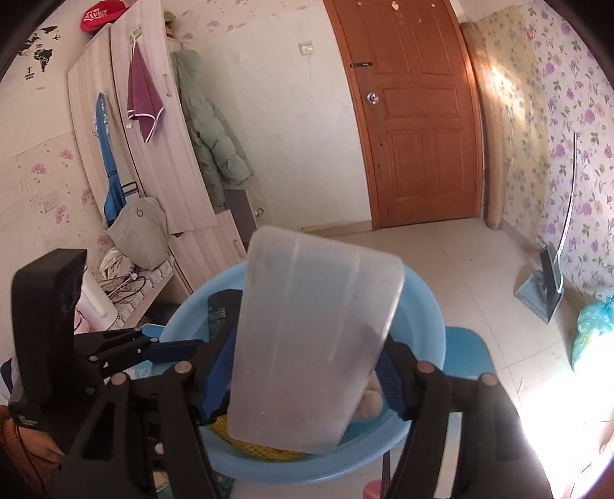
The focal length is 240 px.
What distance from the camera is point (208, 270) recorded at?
1098 millimetres

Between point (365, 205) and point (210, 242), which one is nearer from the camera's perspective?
point (210, 242)

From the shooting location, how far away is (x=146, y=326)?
0.376 m

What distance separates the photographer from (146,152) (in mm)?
725

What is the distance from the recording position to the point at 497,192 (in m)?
1.127

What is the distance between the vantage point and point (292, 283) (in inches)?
3.66

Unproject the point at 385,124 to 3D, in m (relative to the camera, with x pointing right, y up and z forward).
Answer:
(0.495, 0.816, 1.203)

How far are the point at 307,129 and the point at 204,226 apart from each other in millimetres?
881

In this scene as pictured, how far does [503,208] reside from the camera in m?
1.151

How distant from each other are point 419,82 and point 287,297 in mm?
1590

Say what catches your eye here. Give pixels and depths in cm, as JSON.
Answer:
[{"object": "tilted translucent plastic box", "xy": [311, 346], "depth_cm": 9.5}]

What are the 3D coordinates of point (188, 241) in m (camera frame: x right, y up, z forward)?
(-0.525, 0.082, 0.983)

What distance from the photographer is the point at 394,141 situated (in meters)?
1.253

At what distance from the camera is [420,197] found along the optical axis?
142.3 centimetres

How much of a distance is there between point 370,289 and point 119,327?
0.897 metres

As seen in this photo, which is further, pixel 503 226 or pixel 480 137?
pixel 503 226

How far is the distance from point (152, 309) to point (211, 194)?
699 millimetres

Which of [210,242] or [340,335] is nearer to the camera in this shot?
[340,335]
